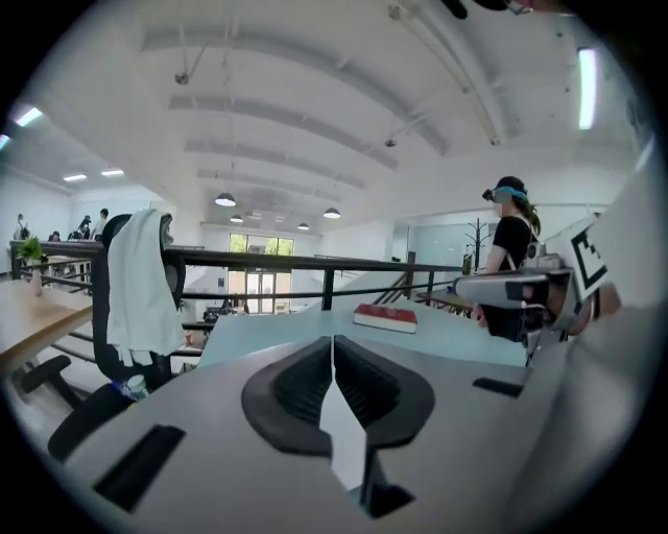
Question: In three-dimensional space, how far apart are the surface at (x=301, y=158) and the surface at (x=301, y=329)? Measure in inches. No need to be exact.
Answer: Around 188 in, point to point.

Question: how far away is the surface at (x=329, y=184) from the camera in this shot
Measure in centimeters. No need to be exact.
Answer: Looks like 517 cm.

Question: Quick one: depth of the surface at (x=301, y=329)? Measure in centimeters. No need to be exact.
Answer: I'd say 60 cm.

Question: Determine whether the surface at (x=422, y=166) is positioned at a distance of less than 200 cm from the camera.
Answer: no

